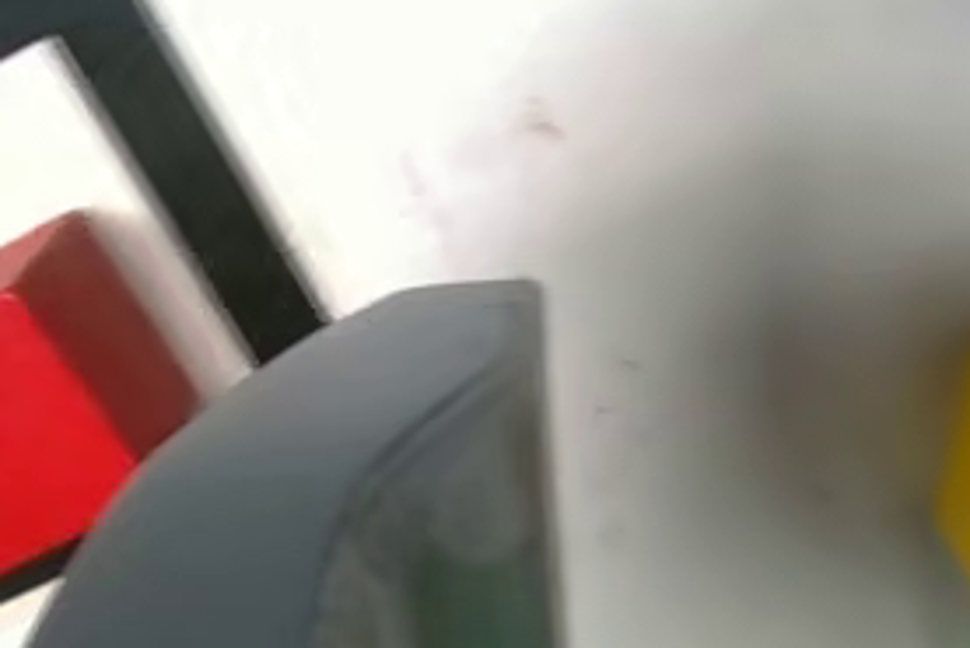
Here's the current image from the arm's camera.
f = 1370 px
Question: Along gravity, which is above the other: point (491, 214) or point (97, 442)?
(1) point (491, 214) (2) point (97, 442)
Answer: 2

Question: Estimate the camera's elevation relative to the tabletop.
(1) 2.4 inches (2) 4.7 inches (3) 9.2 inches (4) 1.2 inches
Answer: 3

